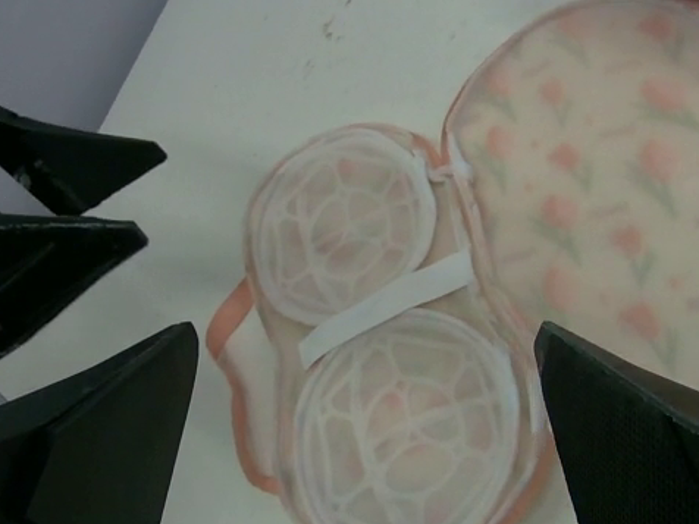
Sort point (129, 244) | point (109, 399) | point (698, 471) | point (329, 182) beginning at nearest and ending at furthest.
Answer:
point (698, 471)
point (109, 399)
point (129, 244)
point (329, 182)

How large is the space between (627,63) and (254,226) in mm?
295

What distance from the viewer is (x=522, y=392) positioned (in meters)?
0.32

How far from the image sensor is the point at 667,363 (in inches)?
11.85

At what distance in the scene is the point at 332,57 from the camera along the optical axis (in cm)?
52.7

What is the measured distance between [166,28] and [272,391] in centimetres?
50.2

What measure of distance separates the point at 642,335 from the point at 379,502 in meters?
0.18

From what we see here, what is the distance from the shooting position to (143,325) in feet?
1.77

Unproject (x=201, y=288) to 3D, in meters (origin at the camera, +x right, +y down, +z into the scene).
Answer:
(-0.129, 0.023, 0.512)

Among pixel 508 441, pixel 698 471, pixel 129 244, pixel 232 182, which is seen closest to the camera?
pixel 698 471

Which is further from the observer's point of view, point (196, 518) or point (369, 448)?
point (196, 518)

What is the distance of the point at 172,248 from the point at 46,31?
1.134 feet

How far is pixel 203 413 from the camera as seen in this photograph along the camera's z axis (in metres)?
0.46

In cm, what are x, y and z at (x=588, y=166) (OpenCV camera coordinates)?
(15.2, -6.1, 36.1)

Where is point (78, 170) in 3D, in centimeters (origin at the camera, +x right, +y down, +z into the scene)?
(-15.3, -5.1, 32.8)

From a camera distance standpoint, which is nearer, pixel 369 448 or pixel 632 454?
pixel 632 454

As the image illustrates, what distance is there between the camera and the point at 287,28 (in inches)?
22.85

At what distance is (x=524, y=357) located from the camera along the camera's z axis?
1.076 ft

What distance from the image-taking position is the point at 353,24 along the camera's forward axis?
1.736 feet

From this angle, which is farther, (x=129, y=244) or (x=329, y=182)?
(x=329, y=182)

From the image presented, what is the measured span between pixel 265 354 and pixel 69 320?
27.5 cm

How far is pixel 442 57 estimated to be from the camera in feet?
1.50

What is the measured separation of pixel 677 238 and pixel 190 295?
38.5 cm
